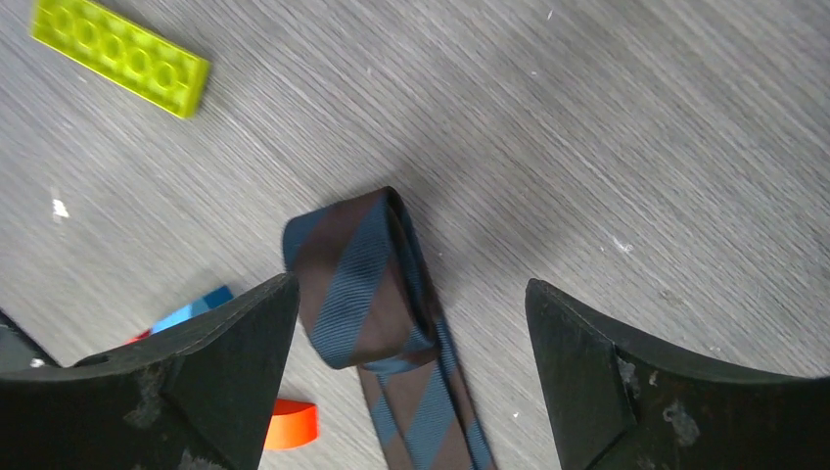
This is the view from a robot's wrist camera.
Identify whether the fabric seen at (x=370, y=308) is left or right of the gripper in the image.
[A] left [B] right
A
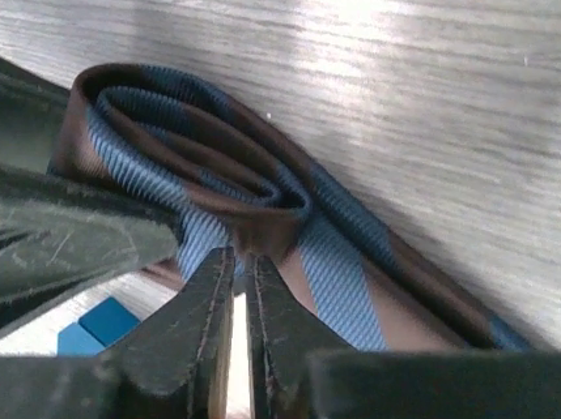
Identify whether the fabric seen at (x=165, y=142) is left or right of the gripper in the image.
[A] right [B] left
B
